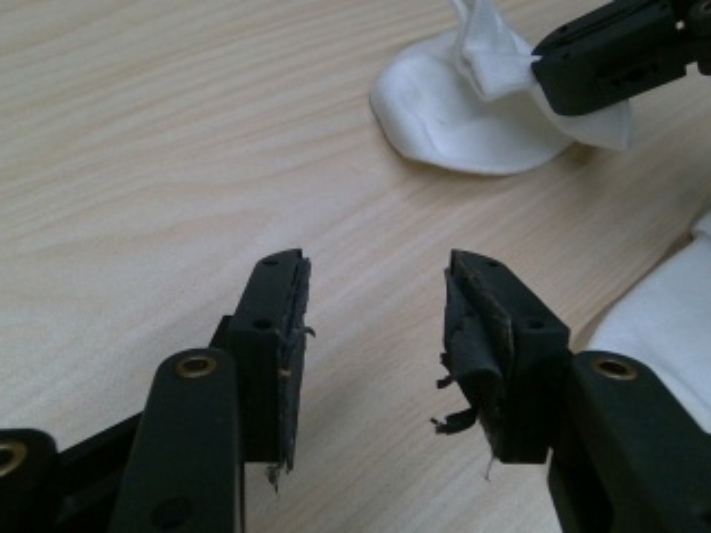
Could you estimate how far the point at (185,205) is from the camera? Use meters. 0.16 meters
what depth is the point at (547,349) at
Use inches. 3 inches
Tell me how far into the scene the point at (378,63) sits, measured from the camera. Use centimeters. 21 centimeters
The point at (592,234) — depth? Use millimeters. 190 millimeters
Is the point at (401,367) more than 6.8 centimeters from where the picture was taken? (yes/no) Yes
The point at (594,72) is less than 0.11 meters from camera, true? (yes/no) No
